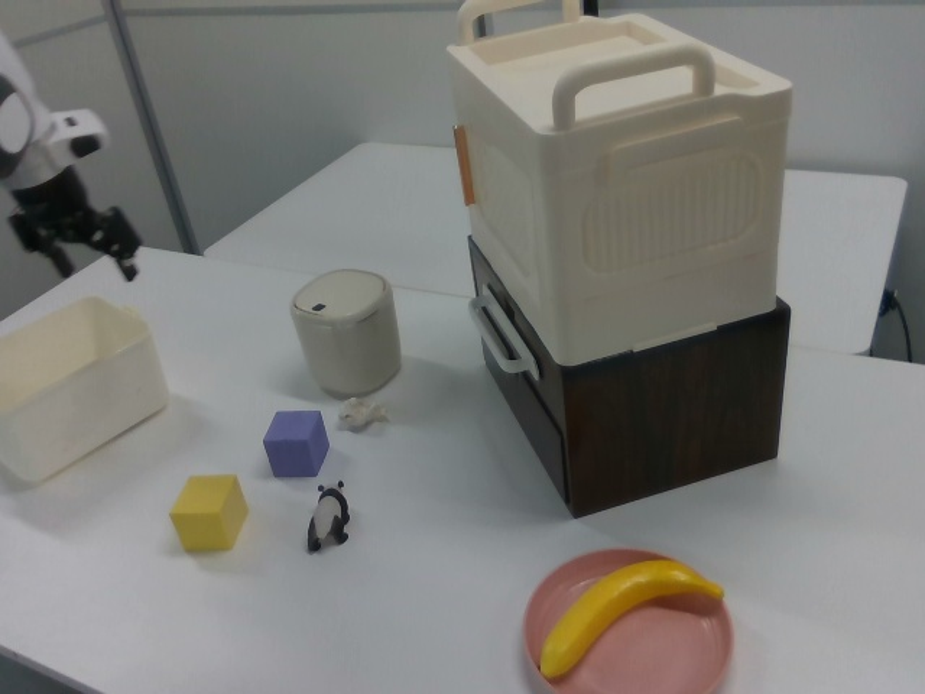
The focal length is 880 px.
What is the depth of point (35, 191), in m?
0.976
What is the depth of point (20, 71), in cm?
90.5
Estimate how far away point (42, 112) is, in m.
0.943
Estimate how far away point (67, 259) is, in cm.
111.7
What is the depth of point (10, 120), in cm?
85.6
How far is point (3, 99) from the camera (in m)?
0.846
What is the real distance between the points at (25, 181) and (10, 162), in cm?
9.8
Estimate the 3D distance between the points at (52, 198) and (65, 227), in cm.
6.3
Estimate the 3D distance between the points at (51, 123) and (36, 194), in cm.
8.0
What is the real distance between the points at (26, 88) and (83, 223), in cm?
17.0
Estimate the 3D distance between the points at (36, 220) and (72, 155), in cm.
9.2
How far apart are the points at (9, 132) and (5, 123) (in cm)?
0.9
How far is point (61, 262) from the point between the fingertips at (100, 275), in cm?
4.9
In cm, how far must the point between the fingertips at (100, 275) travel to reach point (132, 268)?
5.9
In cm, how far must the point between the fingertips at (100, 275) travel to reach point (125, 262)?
6.3
